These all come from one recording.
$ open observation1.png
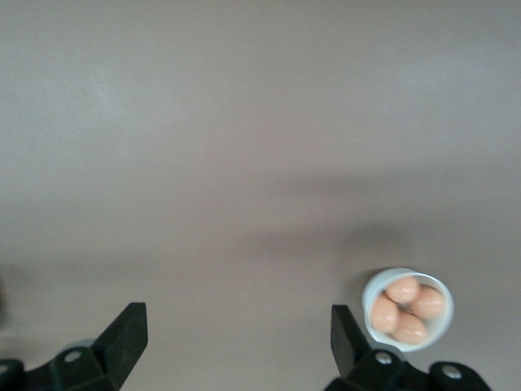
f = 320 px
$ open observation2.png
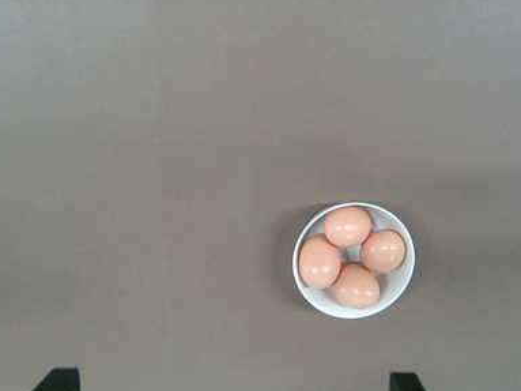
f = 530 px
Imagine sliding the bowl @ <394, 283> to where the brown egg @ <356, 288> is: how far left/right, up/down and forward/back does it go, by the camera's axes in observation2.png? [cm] left: 3.9, down: 0.1 and back: 1.7
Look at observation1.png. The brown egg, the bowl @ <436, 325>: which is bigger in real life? bowl
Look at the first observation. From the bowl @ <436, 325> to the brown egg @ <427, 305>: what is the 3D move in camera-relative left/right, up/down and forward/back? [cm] left: 2.1, up: 3.3 and back: 1.5
